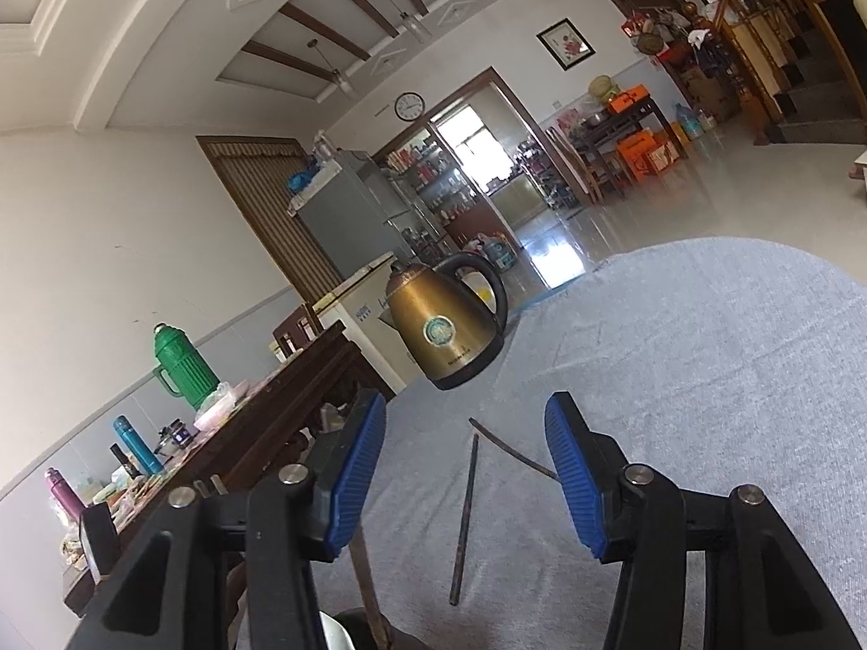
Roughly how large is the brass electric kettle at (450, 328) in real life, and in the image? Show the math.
True span ≈ 21.7 cm
Opposite edges: (442, 261), (458, 384)
Span in the image = sqrt((458 - 442)^2 + (384 - 261)^2) = 124 px
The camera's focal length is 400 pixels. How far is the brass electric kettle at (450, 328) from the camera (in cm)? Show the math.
Distance from the camera = focal length * true span / span in the image = 400 * 21.7 / 124 = 70.0 cm
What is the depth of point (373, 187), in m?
3.154
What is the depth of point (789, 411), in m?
0.199
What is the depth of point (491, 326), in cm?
69.4
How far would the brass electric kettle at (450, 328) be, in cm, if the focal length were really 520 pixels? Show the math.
Distance from the camera = focal length * true span / span in the image = 520 * 21.7 / 124 = 91.0 cm
